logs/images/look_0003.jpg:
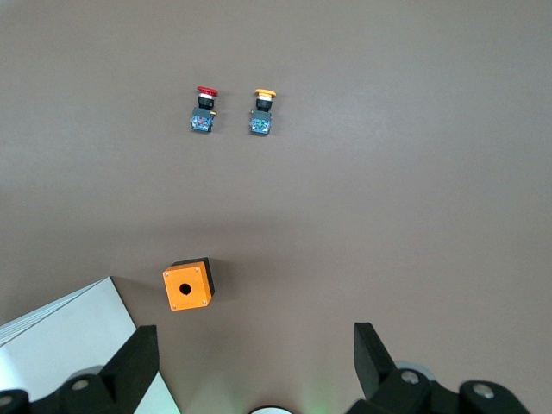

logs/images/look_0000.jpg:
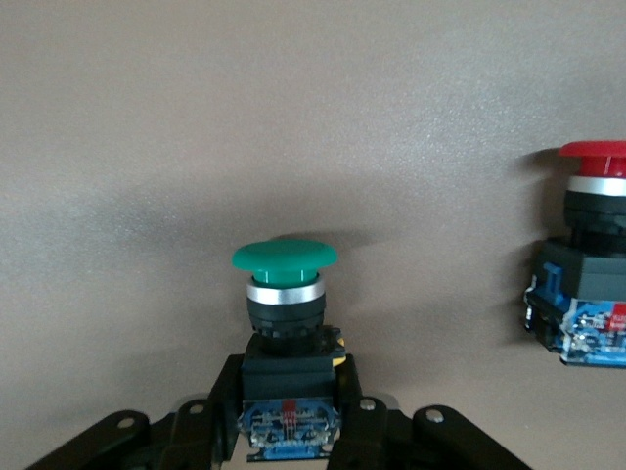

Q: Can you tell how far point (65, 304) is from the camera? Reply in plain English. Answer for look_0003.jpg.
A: 534 mm from the camera.
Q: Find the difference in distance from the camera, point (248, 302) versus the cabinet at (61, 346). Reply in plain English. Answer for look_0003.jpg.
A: 192 mm more distance.
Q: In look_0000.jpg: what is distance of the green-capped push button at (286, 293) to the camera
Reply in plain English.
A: Estimated at 129 mm.
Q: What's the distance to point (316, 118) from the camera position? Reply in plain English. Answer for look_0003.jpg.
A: Somewhere near 626 mm.
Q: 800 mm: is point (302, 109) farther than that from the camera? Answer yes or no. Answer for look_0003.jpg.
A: No
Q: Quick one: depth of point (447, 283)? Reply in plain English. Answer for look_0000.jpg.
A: Estimated at 157 mm.
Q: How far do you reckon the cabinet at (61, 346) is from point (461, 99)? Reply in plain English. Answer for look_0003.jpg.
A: Approximately 783 mm.
